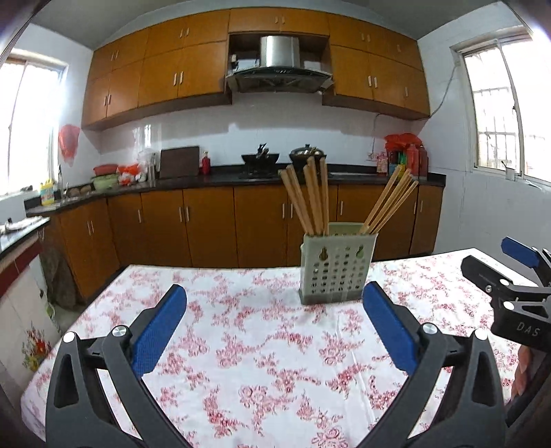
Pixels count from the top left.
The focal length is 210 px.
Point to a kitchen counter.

[220, 179]

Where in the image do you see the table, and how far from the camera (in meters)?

[240, 379], 0.2 meters

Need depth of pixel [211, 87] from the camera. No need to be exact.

1.4 meters.

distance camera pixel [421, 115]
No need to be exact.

1.6 meters.

